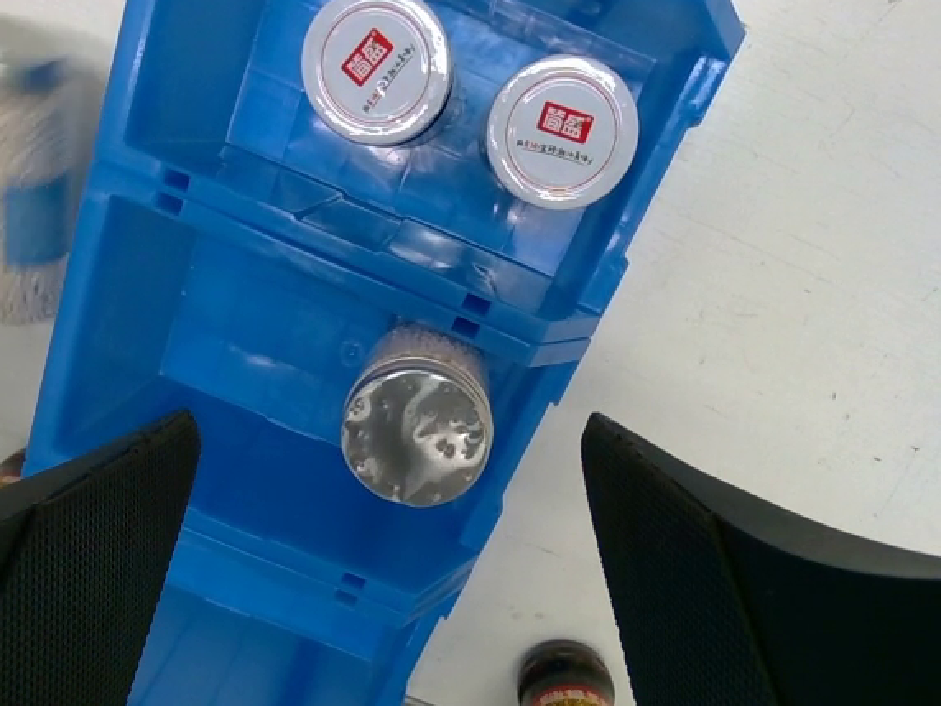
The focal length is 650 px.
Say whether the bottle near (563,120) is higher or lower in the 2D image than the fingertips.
Higher
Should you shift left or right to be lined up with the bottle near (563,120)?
Right
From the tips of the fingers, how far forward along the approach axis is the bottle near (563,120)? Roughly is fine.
0.15m
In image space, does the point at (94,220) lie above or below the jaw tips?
Above
